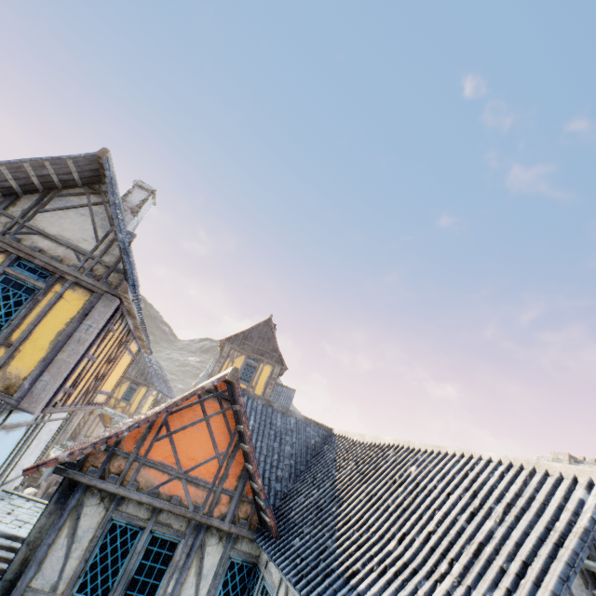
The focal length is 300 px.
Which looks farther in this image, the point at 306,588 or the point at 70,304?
the point at 70,304

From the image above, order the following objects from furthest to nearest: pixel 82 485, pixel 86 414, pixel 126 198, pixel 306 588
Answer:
pixel 86 414, pixel 126 198, pixel 82 485, pixel 306 588

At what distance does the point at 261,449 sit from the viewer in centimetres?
860

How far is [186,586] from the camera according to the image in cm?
632

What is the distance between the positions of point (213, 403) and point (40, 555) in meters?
3.98

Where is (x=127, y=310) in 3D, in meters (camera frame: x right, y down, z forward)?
(-4.77, 0.35, 8.32)

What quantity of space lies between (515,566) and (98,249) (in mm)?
10088

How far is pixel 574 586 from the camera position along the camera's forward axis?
4250 millimetres

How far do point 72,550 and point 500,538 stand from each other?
7.57 meters

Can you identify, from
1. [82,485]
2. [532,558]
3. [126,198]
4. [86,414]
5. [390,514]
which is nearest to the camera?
[532,558]

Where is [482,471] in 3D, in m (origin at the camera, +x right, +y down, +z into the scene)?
(3.26, 3.06, 5.25)

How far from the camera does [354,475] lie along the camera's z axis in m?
7.21

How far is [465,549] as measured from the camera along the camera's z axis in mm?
4062

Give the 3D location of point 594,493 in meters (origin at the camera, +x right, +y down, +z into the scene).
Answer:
(3.95, 2.60, 3.97)

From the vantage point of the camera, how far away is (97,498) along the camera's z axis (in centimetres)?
622

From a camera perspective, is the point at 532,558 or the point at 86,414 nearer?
the point at 532,558

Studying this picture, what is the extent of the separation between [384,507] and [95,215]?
9804 mm

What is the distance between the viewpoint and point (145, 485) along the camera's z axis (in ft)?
20.3

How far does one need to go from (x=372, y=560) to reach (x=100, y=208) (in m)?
10.0

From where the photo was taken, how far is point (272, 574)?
20.3 ft

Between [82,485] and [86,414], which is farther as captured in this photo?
[86,414]

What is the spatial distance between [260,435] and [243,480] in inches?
82.8

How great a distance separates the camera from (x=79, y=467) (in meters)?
5.87
